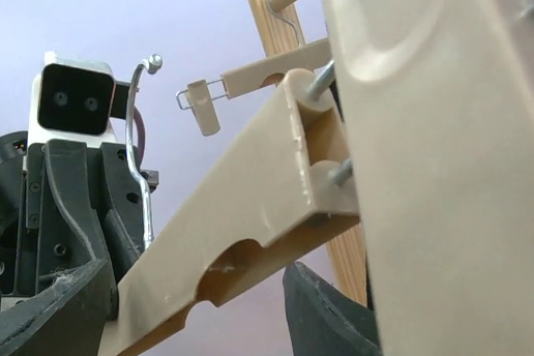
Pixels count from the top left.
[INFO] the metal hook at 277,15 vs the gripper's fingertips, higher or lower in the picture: higher
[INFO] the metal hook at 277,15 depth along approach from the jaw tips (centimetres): 39.4
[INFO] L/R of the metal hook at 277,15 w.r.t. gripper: right
